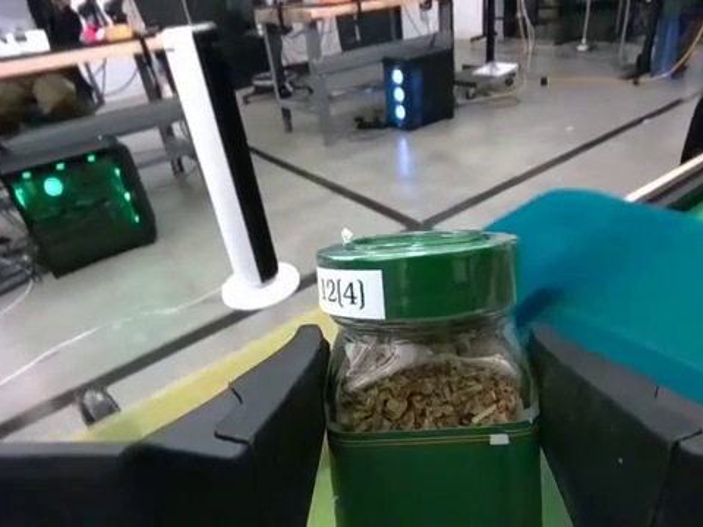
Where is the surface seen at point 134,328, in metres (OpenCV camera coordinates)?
(-0.799, 0.241, 1.793)

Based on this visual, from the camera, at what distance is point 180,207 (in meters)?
2.679

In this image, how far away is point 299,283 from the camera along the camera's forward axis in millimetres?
1851

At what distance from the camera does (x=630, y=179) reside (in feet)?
7.390

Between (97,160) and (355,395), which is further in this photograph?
(97,160)

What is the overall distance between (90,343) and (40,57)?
1.163 m

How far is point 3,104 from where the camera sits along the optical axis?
83.47 inches

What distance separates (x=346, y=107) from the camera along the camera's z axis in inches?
134.75

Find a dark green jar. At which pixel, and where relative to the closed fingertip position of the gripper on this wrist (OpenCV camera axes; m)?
(423, 359), offset (-0.003, -0.002, -0.019)

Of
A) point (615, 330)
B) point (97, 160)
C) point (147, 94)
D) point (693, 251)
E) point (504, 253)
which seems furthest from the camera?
point (147, 94)

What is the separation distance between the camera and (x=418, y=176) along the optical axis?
2.590m

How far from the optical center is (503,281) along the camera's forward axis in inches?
3.53

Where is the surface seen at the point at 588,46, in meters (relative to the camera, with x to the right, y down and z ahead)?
(2.458, -2.260, 4.765)

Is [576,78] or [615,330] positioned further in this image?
[576,78]

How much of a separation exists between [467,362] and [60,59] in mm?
2415

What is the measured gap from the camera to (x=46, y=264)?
2.190m

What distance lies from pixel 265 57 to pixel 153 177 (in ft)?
4.642

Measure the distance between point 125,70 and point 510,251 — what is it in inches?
120.23
